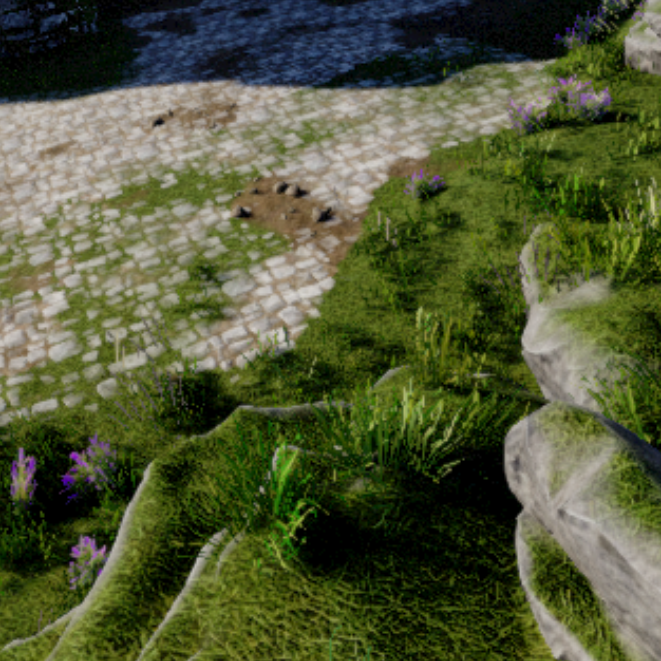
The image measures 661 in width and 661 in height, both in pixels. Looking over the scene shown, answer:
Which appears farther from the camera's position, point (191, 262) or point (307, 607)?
point (191, 262)

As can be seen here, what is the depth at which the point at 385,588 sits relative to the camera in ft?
14.2

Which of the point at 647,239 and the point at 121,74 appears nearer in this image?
the point at 647,239

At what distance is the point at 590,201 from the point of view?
10.1 metres

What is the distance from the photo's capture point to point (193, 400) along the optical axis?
8852 millimetres

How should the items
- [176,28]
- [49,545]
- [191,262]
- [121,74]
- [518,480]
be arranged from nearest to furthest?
[518,480]
[49,545]
[191,262]
[121,74]
[176,28]

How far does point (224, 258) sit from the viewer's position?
433 inches

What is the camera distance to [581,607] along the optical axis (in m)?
4.12

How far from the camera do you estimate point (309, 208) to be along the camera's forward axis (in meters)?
11.9

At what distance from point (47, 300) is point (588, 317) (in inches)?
311

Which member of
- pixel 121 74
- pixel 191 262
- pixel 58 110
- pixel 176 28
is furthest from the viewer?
pixel 176 28

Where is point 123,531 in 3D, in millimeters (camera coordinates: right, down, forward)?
(-1625, 1527, 5215)

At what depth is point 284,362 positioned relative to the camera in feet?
29.6

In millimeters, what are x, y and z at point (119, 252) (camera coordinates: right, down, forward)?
(-3750, -1401, 11402)

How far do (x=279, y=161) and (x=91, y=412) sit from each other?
6789 millimetres

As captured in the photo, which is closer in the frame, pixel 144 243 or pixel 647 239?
pixel 647 239

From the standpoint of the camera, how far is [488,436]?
6153 mm

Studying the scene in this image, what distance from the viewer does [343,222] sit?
1148 centimetres

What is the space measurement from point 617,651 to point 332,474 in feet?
6.78

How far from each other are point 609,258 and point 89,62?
1808cm

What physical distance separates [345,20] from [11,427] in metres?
17.0

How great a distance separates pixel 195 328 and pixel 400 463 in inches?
206

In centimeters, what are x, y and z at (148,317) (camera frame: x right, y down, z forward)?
(-280, -22, 1002)
